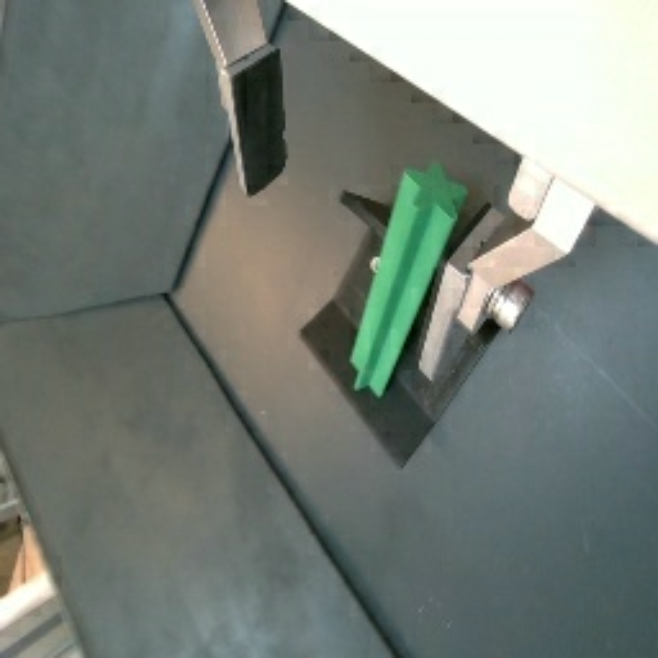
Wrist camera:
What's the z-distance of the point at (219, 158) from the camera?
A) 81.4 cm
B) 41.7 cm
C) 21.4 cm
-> B
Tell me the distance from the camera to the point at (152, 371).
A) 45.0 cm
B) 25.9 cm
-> A
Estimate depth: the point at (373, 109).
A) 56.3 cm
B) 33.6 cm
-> B
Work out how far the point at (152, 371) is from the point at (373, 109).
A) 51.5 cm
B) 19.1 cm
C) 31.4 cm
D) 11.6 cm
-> C
